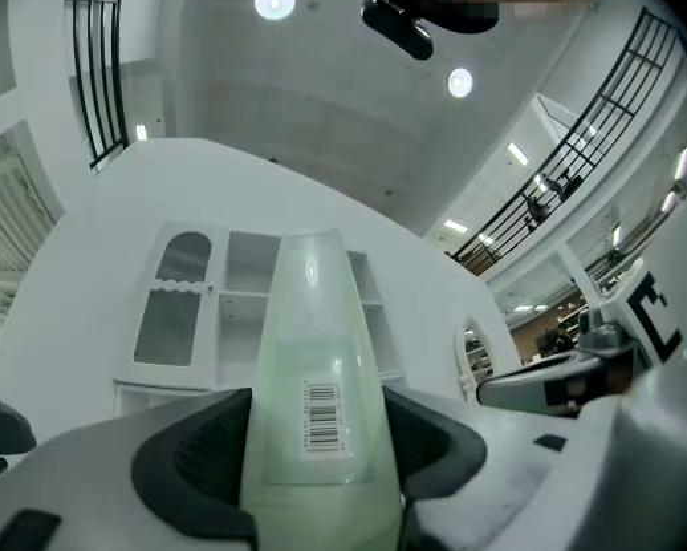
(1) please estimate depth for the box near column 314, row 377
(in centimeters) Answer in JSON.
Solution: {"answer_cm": 9}
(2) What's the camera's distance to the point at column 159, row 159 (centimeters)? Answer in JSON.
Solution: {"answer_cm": 123}
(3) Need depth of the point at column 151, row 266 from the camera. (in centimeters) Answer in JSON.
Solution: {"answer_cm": 51}
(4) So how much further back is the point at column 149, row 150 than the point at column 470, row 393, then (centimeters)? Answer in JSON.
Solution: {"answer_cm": 17}
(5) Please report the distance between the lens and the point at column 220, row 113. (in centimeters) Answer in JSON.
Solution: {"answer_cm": 287}
